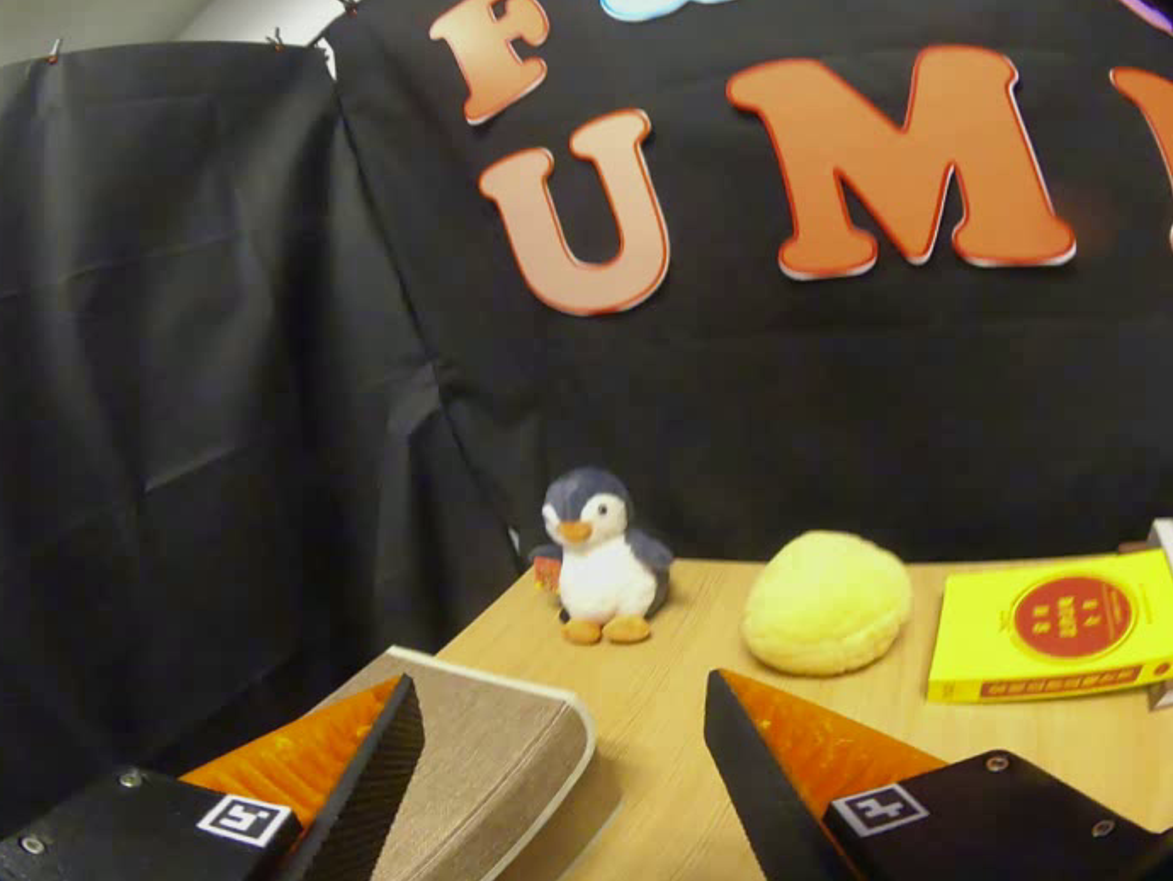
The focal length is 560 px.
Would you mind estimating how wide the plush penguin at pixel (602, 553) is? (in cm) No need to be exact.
12

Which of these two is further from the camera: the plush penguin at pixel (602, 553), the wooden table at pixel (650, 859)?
plush penguin

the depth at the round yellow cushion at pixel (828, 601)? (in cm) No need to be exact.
44

